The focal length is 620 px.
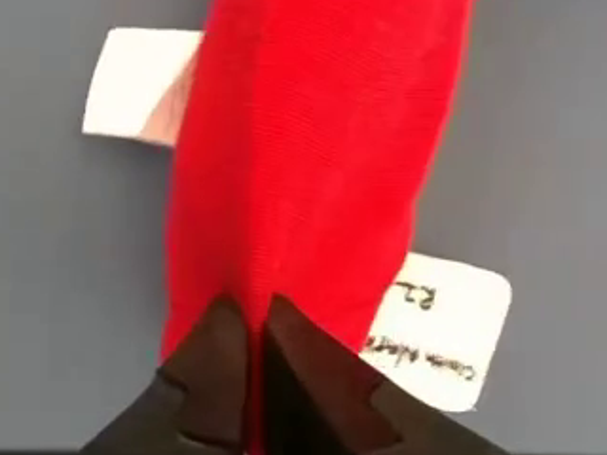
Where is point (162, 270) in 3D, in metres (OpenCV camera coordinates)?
(-0.034, 0.010, 0.148)

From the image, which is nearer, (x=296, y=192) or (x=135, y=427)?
(x=135, y=427)

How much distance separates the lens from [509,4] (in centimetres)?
16.0

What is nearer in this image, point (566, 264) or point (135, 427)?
point (135, 427)

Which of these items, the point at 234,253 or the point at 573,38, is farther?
the point at 573,38

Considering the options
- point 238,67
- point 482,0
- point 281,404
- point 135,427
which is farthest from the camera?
point 482,0

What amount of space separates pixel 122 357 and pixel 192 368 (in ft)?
0.263

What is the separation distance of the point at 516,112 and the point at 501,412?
7.5 cm

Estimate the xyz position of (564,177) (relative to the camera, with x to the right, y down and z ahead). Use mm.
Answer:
(63, -13, 167)

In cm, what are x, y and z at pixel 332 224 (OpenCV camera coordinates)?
(0.5, -0.1, 11.5)

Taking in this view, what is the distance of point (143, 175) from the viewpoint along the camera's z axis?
0.474 feet

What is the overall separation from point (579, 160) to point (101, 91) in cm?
11.8

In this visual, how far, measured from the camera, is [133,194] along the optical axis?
14.4 centimetres

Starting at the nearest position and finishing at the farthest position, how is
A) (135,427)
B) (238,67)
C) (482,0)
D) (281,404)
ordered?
(135,427), (281,404), (238,67), (482,0)

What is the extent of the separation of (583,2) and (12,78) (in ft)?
0.457

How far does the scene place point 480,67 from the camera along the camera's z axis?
0.160 metres

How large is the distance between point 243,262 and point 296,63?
0.035 metres

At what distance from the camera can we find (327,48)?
0.357ft

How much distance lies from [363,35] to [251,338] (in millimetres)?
57

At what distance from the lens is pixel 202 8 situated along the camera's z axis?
143mm

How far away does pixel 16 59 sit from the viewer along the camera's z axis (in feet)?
0.444

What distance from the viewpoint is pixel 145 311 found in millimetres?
148

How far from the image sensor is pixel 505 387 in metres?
0.168
